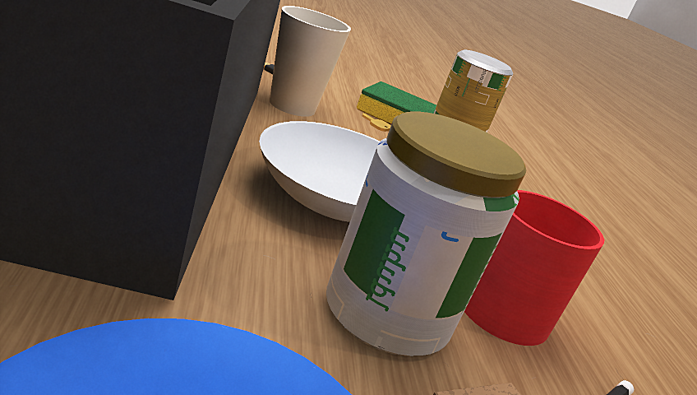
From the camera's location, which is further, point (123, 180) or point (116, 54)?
point (123, 180)

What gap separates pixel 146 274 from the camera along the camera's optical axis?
345 millimetres

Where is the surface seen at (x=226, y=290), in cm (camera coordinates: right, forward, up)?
(-7.7, 37.7, -5.9)

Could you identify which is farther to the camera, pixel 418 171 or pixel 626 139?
pixel 626 139

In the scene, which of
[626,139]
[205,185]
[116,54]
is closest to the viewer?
[116,54]

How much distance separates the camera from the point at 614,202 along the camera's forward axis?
75.6 centimetres

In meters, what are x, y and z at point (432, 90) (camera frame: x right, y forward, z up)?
(0.138, 0.972, 0.175)

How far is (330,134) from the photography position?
578 mm

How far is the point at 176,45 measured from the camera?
284 millimetres

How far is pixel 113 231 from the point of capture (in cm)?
33.2

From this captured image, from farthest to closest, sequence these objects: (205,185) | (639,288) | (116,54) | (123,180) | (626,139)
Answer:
(626,139)
(639,288)
(205,185)
(123,180)
(116,54)

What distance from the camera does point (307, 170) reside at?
0.554m

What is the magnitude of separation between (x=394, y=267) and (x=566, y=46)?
193.5cm

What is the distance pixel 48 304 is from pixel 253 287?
0.393ft

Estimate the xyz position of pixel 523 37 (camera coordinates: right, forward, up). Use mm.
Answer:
(562, 1908, 512)

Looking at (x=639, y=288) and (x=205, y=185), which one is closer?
(x=205, y=185)

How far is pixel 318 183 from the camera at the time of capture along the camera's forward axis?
0.538 metres

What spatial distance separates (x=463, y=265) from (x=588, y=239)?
0.140m

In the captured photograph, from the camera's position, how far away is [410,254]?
334 millimetres

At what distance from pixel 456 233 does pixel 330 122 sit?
39.6 centimetres

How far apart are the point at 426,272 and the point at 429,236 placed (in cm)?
2.3

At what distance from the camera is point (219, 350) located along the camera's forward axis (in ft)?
1.018
